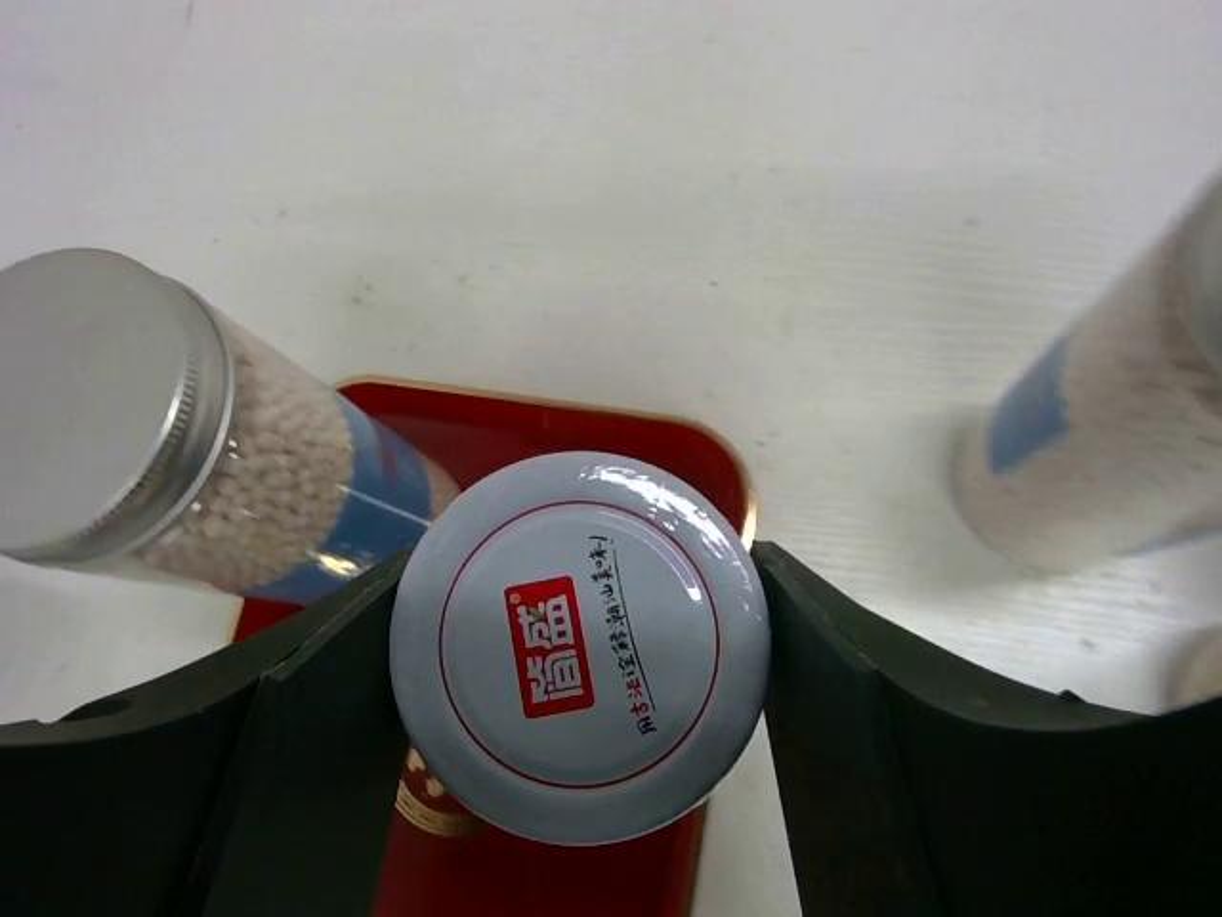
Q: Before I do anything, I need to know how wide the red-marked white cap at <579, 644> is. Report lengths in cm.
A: About 6.0 cm.
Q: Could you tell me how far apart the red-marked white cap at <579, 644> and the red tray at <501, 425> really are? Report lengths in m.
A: Looks like 0.163 m.
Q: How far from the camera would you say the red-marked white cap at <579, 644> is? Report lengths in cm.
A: 11.9 cm, roughly.
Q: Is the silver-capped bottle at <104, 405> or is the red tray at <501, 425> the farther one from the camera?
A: The red tray lies farther out.
